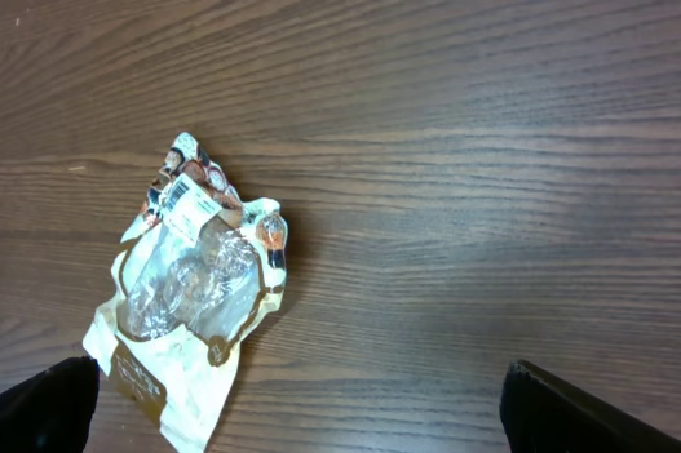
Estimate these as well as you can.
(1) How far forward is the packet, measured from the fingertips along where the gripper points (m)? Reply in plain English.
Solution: Around 0.190 metres forward.
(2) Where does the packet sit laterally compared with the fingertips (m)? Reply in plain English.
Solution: 0.071 metres left.
